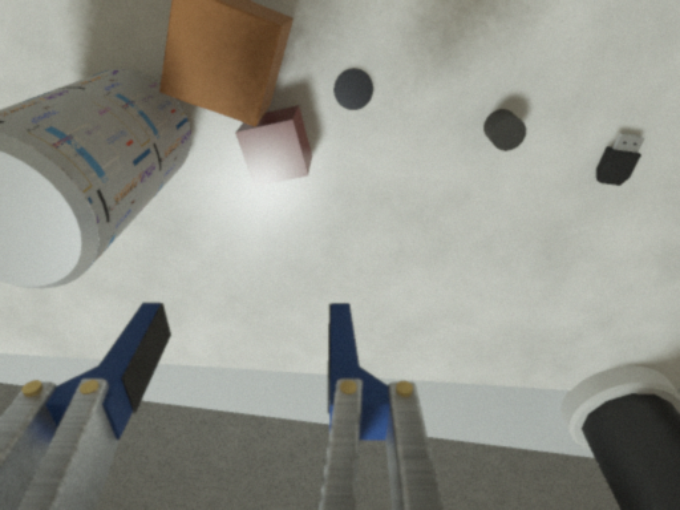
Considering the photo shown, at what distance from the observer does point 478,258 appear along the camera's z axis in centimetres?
30.6

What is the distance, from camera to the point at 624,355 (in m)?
0.351

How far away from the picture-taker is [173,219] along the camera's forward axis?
29.6cm

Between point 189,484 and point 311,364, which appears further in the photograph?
point 189,484

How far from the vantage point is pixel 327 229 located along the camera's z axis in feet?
0.973

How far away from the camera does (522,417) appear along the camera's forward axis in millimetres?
396

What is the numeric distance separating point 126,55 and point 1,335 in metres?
0.262

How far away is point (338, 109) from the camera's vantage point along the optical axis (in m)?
0.254

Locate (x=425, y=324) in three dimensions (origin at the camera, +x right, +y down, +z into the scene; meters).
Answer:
(0.066, 0.054, 0.339)

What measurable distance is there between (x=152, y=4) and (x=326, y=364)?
274 millimetres

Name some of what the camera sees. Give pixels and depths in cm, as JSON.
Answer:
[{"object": "plug", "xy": [619, 160], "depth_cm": 25.8}, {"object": "cube", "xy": [275, 146], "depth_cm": 23.5}, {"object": "can", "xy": [83, 171], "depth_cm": 16.1}, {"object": "coin", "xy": [353, 89], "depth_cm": 24.6}, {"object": "cap", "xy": [505, 129], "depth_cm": 24.0}]

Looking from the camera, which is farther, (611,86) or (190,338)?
(190,338)

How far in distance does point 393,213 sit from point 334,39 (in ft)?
0.362

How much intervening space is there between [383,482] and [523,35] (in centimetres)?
174.7

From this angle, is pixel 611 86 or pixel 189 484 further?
pixel 189 484

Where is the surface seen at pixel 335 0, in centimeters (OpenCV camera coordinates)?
(-0.2, -13.1, 22.5)

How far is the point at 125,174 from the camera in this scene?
0.607ft

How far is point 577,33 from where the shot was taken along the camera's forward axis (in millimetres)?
231
